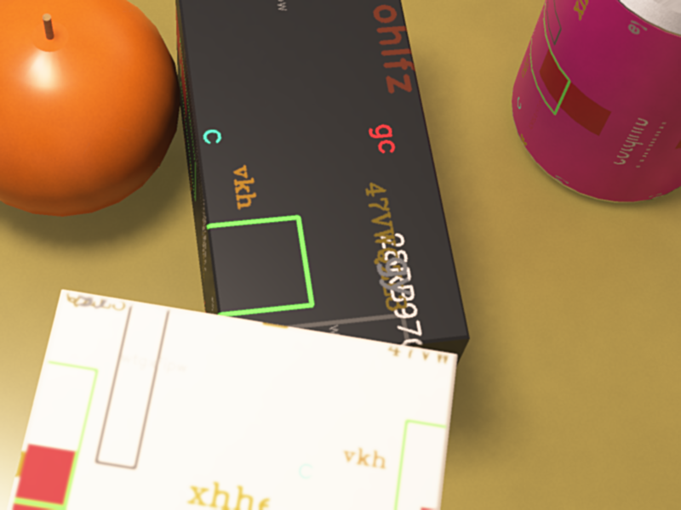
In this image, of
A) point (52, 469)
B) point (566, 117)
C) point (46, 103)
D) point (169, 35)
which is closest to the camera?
point (52, 469)

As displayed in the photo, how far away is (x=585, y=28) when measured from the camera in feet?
1.386

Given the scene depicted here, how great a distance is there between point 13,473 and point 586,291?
0.657 feet

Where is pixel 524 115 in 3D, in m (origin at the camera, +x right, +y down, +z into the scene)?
(0.065, -0.049, 0.486)

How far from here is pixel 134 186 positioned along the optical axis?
0.447m

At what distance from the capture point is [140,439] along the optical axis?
0.232 metres

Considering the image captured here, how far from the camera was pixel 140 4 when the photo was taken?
511 mm

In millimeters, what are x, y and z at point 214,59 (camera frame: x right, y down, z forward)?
(-38, -59, 419)

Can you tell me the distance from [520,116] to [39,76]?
172 mm

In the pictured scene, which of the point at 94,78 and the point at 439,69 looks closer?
the point at 94,78

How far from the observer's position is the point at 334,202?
402 millimetres

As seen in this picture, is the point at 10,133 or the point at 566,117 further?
the point at 566,117

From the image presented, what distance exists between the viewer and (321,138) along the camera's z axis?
16.16 inches

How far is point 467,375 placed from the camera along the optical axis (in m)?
0.461

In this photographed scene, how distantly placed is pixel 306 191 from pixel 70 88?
79 mm

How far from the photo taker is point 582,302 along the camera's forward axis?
1.563ft

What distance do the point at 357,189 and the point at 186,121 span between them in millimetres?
79
